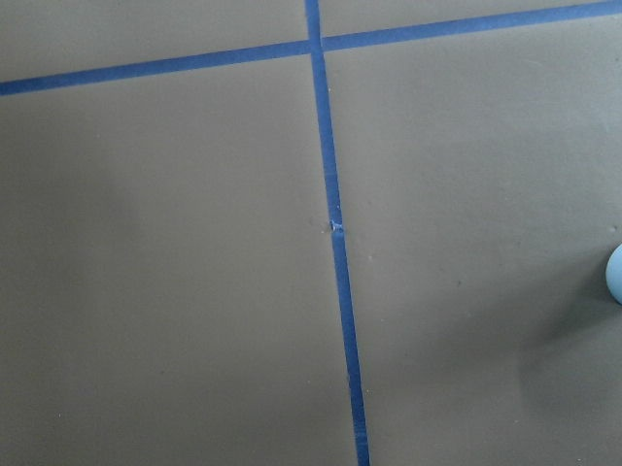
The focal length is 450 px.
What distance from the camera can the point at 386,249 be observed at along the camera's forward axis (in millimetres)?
345

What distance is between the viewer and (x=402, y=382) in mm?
355

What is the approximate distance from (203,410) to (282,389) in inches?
2.59

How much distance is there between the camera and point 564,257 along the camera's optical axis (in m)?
0.342

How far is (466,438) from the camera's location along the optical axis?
1.174 ft

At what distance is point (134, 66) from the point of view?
13.29 inches

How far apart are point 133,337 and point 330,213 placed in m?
0.184

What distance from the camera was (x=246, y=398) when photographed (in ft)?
1.181

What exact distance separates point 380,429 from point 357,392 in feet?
0.117

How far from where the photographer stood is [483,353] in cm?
35.1

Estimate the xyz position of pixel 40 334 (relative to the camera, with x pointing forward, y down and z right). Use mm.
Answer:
(360, 79, -216)

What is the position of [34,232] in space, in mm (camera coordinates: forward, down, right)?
(352, -2, -216)

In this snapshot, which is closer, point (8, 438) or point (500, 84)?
point (500, 84)

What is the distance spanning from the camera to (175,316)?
13.99 inches

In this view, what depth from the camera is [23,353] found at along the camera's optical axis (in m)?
0.362

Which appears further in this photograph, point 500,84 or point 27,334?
point 27,334

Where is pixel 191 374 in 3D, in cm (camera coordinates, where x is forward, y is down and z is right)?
(35.9, 11.0, -9.5)

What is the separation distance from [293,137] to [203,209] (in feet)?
0.289

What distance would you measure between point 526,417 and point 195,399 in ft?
0.859

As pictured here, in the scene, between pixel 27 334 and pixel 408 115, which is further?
pixel 27 334

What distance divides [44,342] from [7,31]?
24.1cm
